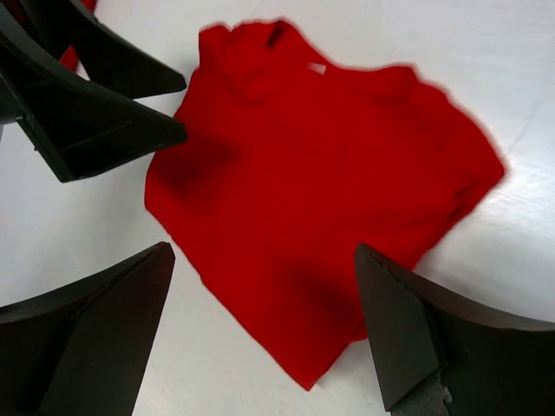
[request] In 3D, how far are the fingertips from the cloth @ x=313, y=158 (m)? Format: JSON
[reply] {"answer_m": 0.126}
